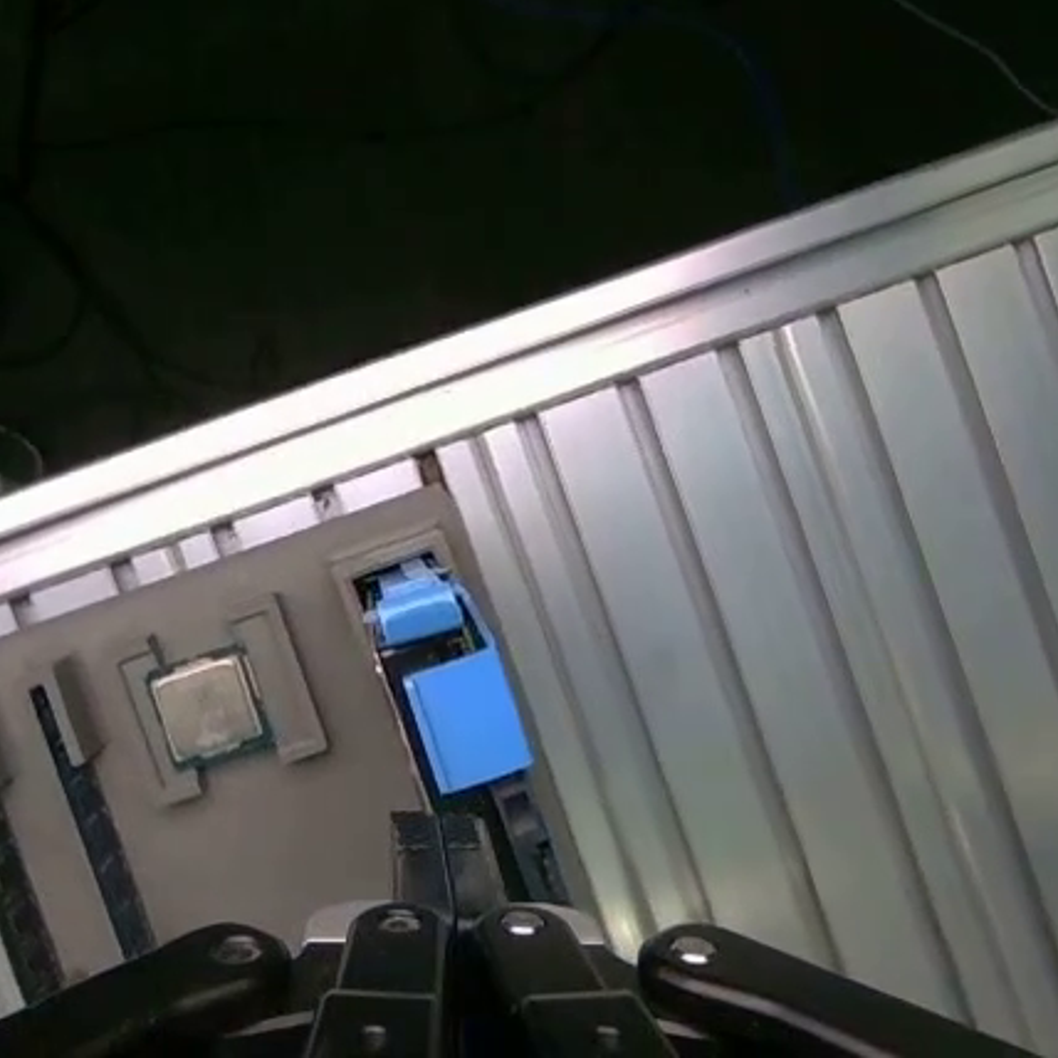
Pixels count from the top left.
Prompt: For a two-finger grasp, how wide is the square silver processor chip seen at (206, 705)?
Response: 0.033 meters.

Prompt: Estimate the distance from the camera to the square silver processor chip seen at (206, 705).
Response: 0.341 meters.

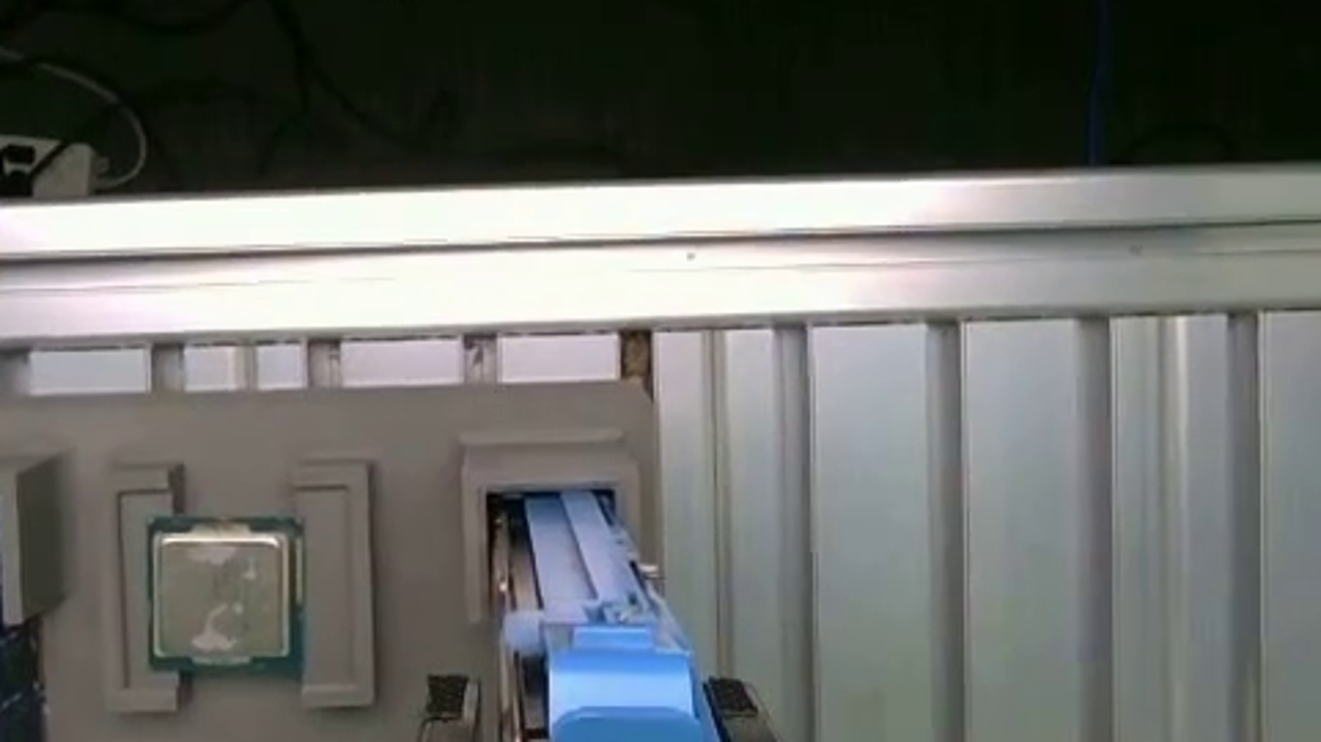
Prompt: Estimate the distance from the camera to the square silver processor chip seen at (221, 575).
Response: 0.256 meters.

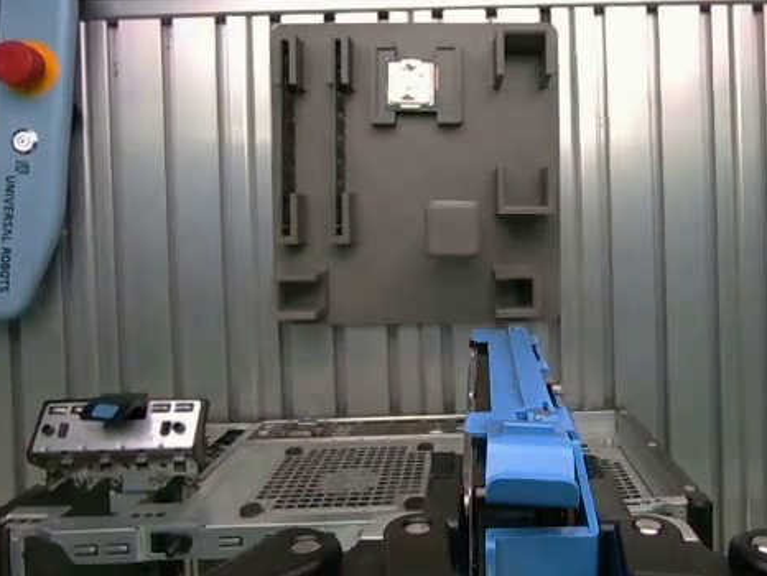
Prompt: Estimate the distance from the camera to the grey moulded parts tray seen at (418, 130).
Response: 0.470 meters.

